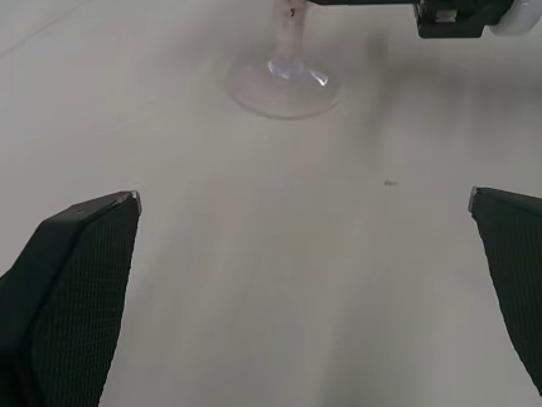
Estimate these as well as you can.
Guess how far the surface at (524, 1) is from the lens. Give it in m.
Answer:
Estimated at 0.18 m.
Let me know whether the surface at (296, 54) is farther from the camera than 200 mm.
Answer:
yes
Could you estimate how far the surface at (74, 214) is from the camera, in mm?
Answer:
Roughly 82 mm.
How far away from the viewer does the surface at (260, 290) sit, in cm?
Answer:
About 19 cm.
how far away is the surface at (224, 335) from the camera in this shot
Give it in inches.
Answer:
7 in.
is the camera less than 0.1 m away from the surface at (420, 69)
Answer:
no
